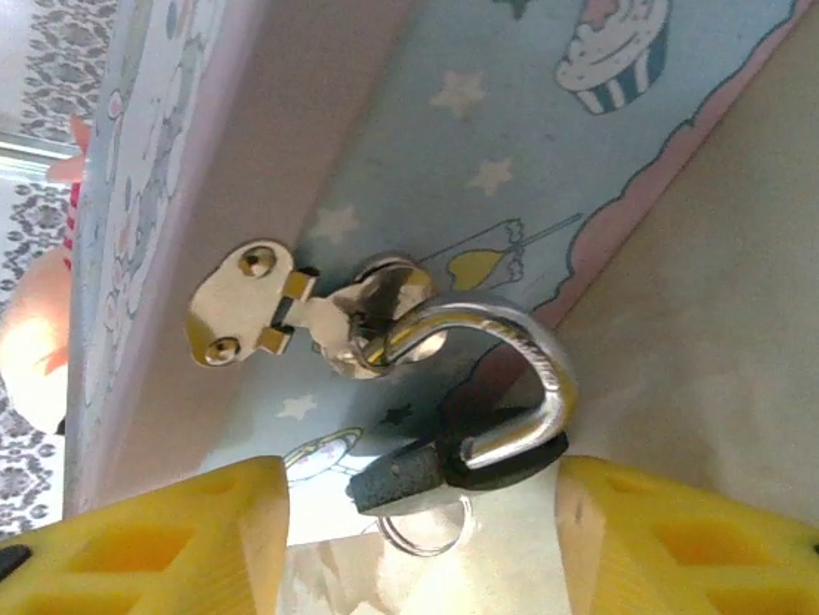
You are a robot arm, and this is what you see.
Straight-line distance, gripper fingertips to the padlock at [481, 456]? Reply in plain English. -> Straight-line range from the fingertips to the padlock at [481, 456]: 10 mm.
